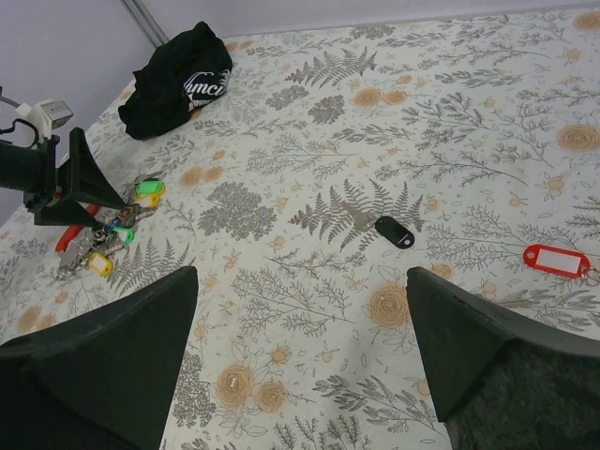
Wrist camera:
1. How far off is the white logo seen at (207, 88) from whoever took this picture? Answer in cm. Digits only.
63.4
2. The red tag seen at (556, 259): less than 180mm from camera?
no
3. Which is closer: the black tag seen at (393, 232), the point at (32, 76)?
black tag seen at (393, 232)
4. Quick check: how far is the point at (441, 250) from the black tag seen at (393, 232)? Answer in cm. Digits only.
5.2
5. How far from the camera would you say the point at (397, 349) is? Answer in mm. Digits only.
325
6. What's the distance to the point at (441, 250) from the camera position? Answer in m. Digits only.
0.361
